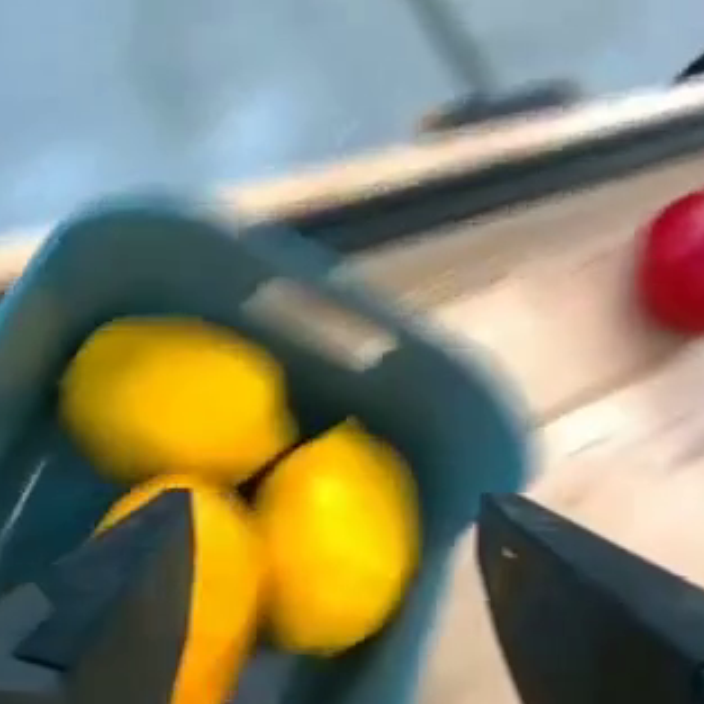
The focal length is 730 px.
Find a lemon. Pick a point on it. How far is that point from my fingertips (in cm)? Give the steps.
Where the fingertips would meet: at (346, 527), depth ≈ 11.0 cm
Lemon: at (172, 390), depth ≈ 20.9 cm
Forward = object depth − fingertip depth = 20.9 − 11.0 = 9.9 cm
Right of the fingertips ≈ -4.1 cm
Down from the fingertips ≈ -2.2 cm
Distance = √(forward² + right² + down²) = √(9.9² + (-4.1)² + (-2.2)²) = 10.9 cm
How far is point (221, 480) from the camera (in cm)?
21.7
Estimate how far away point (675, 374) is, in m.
0.340
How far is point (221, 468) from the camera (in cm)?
21.4
